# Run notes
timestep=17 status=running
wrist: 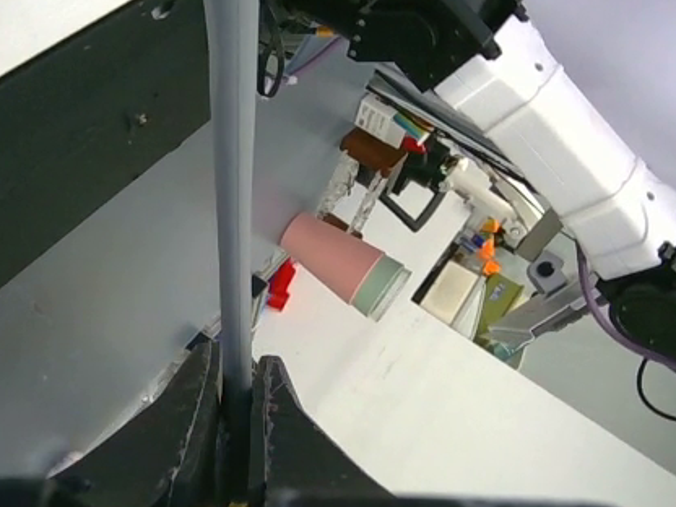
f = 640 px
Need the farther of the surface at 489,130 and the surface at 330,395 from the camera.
The surface at 330,395.
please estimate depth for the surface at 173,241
0.567 m.
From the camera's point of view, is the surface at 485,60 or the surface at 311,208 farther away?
The surface at 311,208.
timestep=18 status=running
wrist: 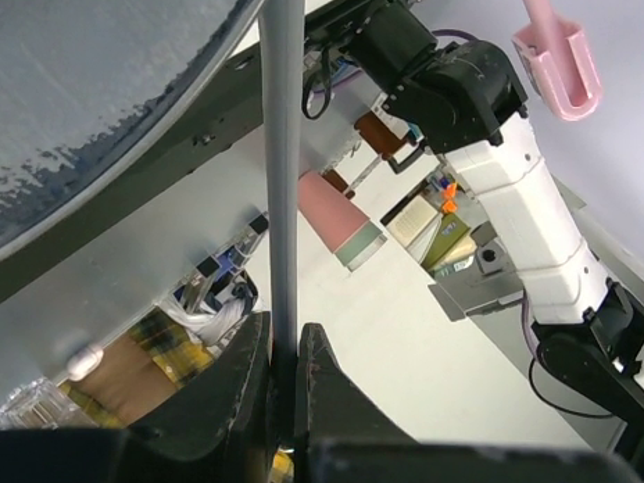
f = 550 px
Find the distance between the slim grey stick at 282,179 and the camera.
0.089 m.
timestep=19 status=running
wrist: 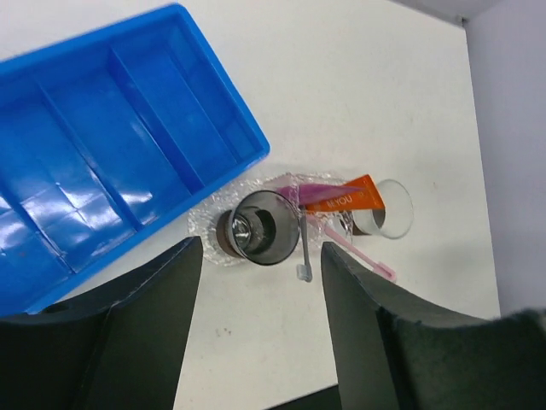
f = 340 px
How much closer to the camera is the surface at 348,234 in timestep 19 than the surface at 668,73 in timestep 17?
0.236 m.
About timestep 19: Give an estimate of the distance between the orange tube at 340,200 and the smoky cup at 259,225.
0.108 m.
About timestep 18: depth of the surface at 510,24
0.735 m.
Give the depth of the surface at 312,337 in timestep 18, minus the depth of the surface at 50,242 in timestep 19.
-0.237 m.
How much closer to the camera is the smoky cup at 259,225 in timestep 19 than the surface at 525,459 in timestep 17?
2.018 m.
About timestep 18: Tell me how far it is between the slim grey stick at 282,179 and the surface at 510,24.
0.746 m.
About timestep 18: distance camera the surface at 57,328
0.533 m.
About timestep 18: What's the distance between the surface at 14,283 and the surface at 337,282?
2.252 m.
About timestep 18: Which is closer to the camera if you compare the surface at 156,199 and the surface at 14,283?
The surface at 14,283.
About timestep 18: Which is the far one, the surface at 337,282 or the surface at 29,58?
The surface at 337,282.
